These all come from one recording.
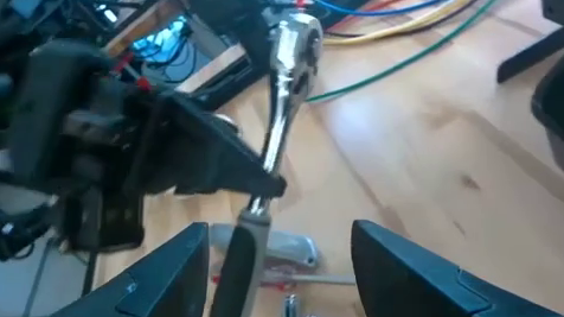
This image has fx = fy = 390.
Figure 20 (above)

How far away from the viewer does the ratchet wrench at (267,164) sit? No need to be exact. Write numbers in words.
Eight inches
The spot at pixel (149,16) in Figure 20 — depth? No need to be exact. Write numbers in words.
Sixty-eight inches
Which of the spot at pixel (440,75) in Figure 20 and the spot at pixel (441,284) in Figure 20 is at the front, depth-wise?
The spot at pixel (441,284) in Figure 20
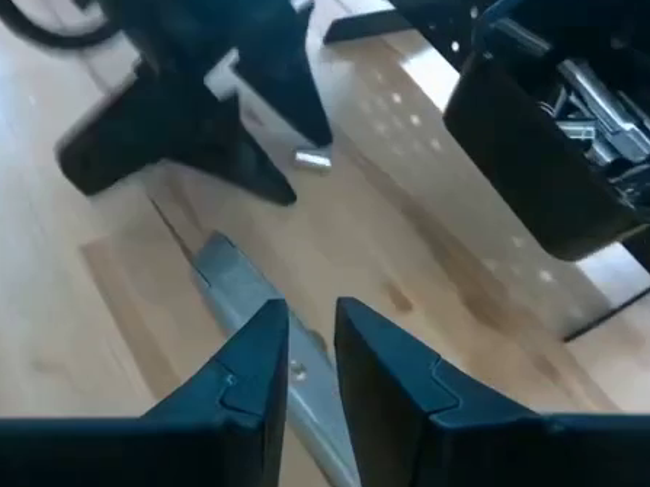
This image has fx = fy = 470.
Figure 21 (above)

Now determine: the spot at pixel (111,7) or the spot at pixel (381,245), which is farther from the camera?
The spot at pixel (381,245)
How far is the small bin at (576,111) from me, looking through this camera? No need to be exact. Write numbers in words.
Nine inches
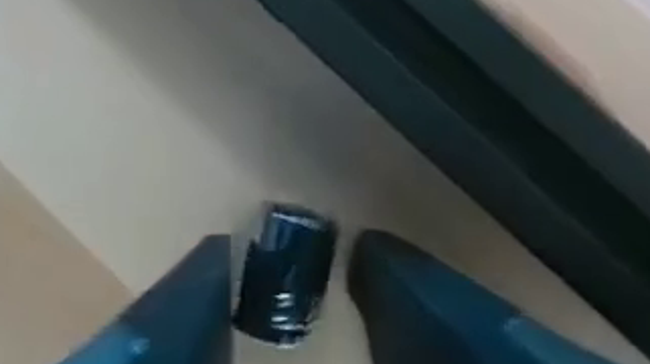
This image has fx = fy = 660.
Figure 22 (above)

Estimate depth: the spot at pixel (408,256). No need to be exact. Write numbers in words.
Four inches
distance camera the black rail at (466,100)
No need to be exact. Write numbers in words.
Three inches
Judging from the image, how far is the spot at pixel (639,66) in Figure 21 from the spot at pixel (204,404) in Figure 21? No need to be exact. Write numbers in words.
Eleven inches
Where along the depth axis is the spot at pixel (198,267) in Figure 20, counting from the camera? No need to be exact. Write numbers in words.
Three inches
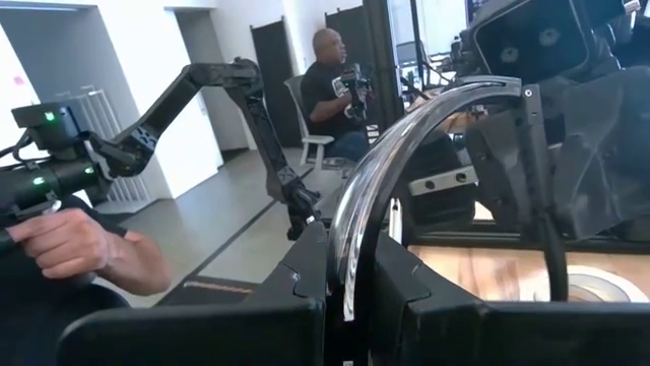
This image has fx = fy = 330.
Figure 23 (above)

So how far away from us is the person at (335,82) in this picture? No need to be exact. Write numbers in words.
Eighty-eight inches
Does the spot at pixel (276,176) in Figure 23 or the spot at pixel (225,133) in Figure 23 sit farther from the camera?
The spot at pixel (225,133) in Figure 23
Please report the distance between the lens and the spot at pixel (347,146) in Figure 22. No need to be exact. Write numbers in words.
Four inches
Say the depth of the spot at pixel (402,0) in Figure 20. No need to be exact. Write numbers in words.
Twenty-one inches
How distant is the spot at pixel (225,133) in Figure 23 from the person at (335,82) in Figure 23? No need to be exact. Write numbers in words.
One hundred eight inches
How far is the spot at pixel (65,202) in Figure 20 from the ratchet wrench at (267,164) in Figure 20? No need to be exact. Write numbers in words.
Five inches
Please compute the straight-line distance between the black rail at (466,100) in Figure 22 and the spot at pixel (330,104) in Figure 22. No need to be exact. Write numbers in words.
One inch
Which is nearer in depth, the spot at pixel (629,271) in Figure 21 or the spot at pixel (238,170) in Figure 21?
The spot at pixel (238,170) in Figure 21
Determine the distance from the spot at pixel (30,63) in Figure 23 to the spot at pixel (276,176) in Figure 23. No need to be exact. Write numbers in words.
One hundred fifty-one inches
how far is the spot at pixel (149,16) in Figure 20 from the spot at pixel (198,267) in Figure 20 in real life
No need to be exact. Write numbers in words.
Seventy-three inches
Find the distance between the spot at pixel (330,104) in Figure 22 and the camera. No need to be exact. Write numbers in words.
Four inches
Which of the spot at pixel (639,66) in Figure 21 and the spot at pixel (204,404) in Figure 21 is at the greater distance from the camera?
The spot at pixel (639,66) in Figure 21
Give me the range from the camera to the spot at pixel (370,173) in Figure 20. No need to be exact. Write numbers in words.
Fifteen inches
